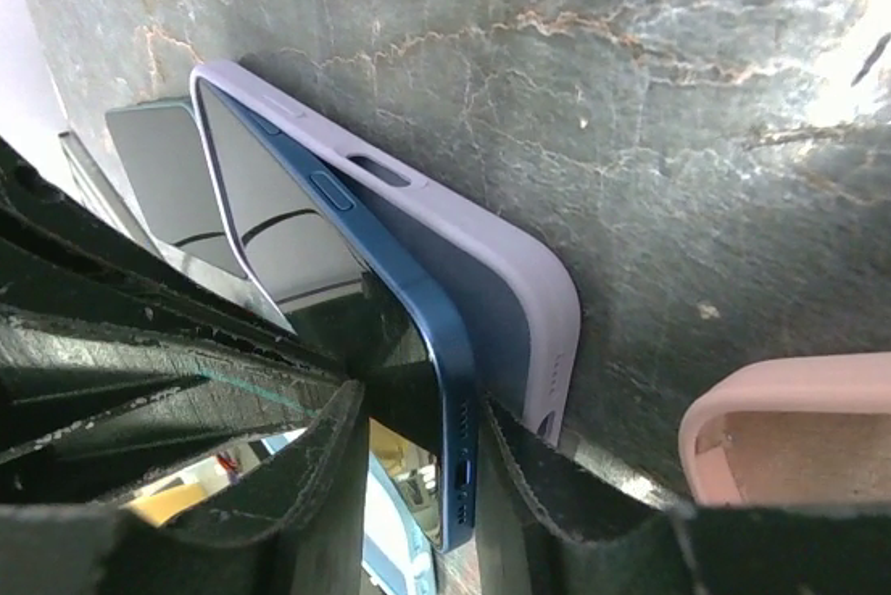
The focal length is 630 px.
Scanning the photo from its right edge to its left, does the centre come after or before the pink case at (849, 428)?
Options: before | after
Answer: after
Compared with the spot now at the image centre, does the pink case at (849, 428) slip out of the picture later or earlier when the camera turns right?
Options: earlier | later
Answer: later
